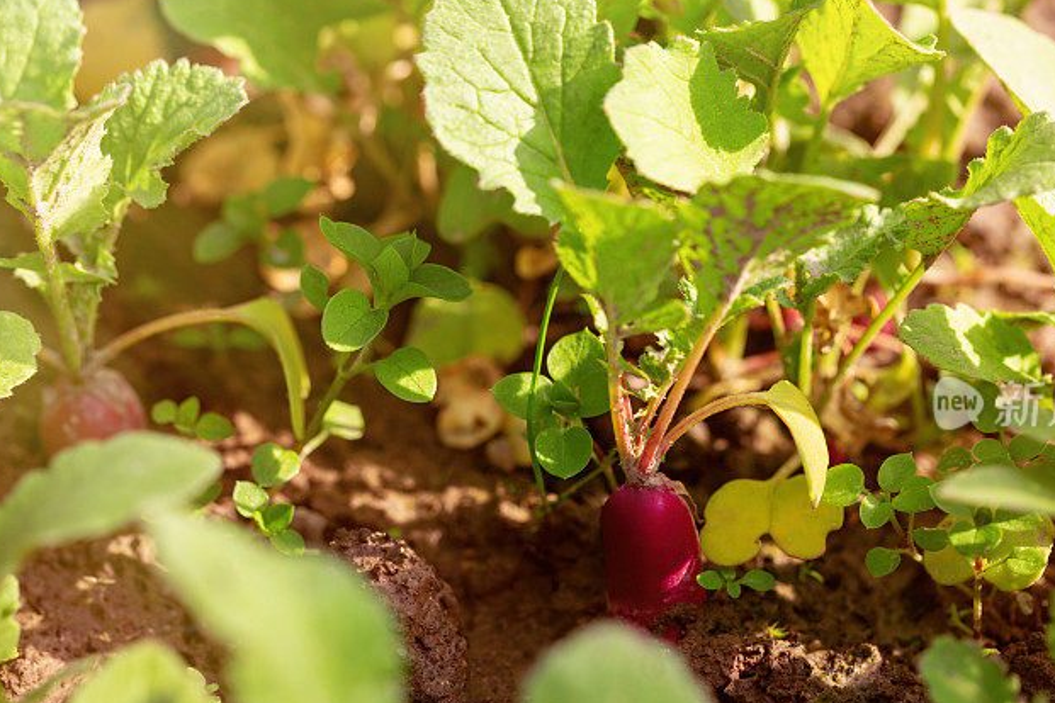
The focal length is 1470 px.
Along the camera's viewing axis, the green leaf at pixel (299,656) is 23 centimetres out.
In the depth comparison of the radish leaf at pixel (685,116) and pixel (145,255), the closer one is the radish leaf at pixel (685,116).
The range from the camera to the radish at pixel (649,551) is 33 centimetres.
